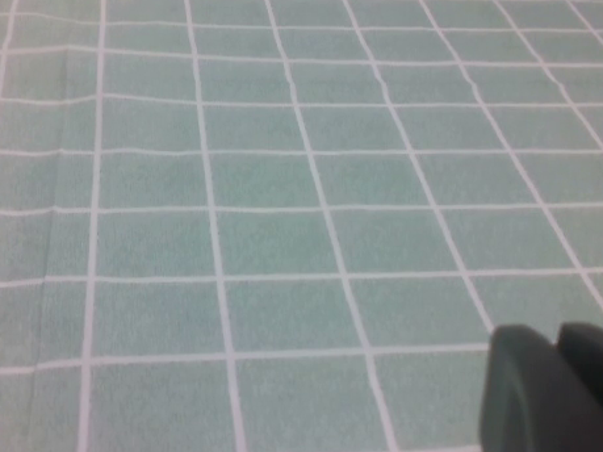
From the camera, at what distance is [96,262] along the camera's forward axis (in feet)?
1.012

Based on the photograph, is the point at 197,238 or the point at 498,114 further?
the point at 498,114

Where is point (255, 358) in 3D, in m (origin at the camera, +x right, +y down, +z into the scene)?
(-0.016, 0.047, 0.282)

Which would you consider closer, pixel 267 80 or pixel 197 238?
pixel 197 238

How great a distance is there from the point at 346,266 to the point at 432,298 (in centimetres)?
3.6

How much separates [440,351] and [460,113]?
6.47 inches

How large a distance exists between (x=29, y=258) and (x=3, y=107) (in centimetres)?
10.6

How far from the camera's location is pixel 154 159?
361 millimetres

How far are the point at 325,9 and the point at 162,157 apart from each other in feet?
0.587

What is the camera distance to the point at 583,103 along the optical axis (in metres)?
0.439

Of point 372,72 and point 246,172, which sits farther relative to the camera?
point 372,72

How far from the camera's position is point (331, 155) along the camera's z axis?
1.243ft

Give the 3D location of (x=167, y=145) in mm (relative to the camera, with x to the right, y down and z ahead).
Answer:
(-63, -38, 370)

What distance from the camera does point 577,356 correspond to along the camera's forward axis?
0.347ft

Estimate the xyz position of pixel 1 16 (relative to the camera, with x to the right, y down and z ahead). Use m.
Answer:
(-0.167, -0.117, 0.441)

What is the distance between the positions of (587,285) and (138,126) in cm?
21.1

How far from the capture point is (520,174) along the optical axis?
0.385m

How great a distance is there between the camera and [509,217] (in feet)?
1.177

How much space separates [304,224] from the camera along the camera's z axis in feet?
1.116

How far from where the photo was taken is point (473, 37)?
1.586 feet

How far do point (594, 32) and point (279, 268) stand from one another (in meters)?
0.295

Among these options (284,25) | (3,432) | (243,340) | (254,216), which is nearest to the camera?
(3,432)

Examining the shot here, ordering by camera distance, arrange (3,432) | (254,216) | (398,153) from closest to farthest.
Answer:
(3,432), (254,216), (398,153)
